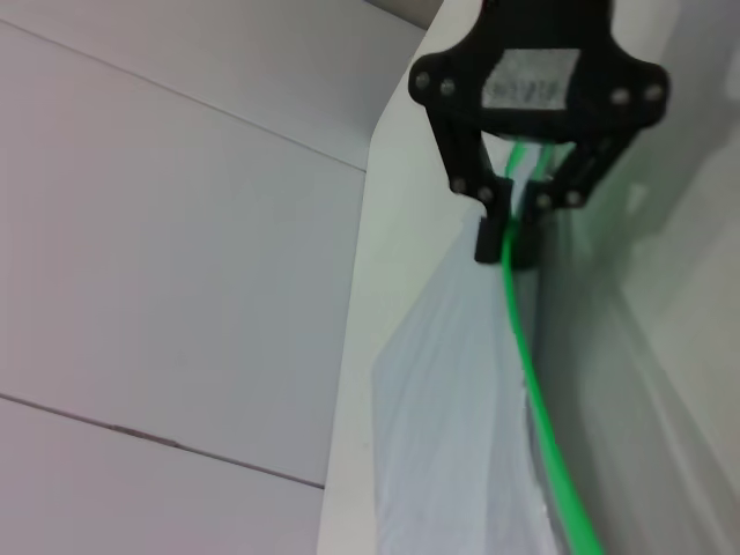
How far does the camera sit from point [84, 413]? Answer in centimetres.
50.6 cm
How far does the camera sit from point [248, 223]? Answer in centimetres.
68.3 cm
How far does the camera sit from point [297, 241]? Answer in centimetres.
69.8 cm
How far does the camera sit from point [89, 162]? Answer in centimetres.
64.3 cm
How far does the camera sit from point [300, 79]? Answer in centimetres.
86.0 cm
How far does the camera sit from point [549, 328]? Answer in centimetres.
30.2 cm
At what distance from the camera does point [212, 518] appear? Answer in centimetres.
49.9 cm
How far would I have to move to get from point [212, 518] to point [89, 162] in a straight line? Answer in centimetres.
34.1 cm
